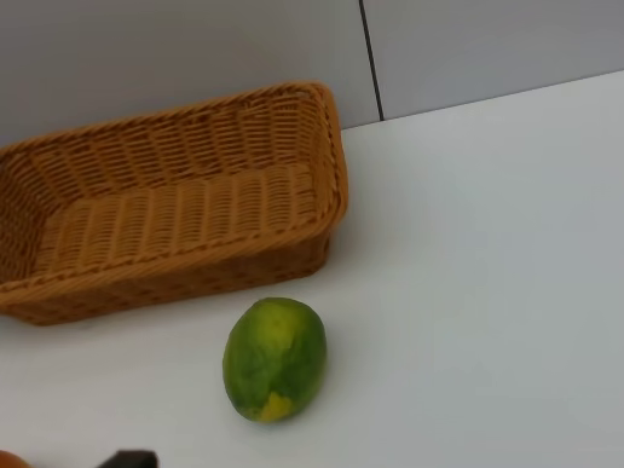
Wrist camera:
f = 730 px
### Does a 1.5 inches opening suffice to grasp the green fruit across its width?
no

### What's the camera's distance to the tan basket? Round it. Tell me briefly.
Around 21 inches.

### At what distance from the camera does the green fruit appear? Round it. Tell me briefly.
About 17 inches.

